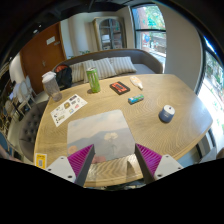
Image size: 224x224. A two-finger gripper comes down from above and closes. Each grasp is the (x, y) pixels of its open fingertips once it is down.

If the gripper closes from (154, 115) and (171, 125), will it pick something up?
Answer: No

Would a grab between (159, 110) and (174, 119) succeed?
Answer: Yes

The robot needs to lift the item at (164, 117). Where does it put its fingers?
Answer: [[160, 109], [173, 120]]

